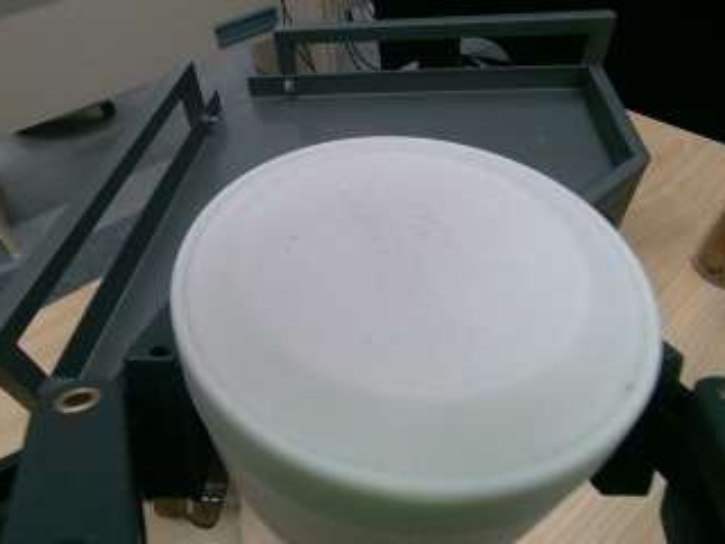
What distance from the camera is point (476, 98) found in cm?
39.8

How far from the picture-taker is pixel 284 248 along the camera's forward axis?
7.7 cm

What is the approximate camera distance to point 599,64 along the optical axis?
386 mm

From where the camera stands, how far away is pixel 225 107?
0.406 meters

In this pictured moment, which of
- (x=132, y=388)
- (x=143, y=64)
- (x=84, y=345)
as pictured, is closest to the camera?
(x=132, y=388)

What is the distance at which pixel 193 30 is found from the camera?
144.1 centimetres

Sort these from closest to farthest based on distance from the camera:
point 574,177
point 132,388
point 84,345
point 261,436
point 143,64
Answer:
point 261,436 < point 132,388 < point 84,345 < point 574,177 < point 143,64

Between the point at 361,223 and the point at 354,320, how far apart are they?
0.79 inches

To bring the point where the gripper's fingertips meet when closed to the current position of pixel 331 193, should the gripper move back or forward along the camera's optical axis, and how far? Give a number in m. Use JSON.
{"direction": "back", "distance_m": 0.027}

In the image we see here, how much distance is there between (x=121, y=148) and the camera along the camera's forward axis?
0.881 feet

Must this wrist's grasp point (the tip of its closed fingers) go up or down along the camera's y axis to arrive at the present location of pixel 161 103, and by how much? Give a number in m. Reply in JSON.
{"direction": "up", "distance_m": 0.115}

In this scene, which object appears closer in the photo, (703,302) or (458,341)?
(458,341)

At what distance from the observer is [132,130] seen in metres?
0.282

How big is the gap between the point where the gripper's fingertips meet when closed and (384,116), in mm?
300

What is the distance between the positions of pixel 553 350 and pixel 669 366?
2.8 cm

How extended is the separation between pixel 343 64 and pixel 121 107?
959 mm

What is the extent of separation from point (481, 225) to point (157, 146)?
75.89 inches

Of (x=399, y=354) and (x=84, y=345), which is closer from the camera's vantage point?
(x=399, y=354)

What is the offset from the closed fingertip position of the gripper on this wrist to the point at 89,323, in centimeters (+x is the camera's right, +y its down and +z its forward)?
(-13.8, 1.9, 12.1)

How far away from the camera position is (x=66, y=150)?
70.22 inches

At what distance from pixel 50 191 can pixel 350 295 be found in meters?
1.899

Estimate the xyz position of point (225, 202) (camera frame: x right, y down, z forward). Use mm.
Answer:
(-24, -12, 83)

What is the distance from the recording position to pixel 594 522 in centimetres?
26.7

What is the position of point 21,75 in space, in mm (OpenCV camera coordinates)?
(-890, -513, 1204)

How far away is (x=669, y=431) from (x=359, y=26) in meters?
0.374

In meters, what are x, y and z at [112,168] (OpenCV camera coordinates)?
(-0.136, -0.056, 0.255)

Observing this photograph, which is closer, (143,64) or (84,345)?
(84,345)
